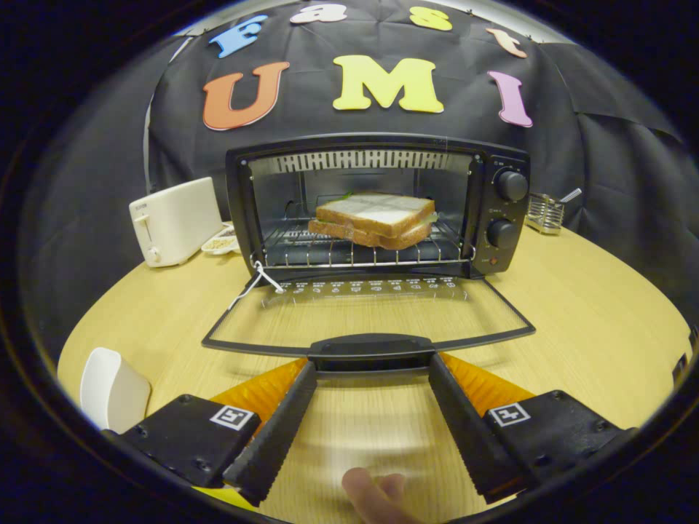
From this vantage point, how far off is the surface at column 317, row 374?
It's roughly 13.9 centimetres from the lens.
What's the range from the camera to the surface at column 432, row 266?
It's 26.2 centimetres away.
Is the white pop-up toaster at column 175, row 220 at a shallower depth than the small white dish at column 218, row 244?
Yes
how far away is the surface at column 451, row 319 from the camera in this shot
Around 21.1 centimetres.
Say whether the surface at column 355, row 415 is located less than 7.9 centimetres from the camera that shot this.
No
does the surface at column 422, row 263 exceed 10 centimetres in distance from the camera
Yes
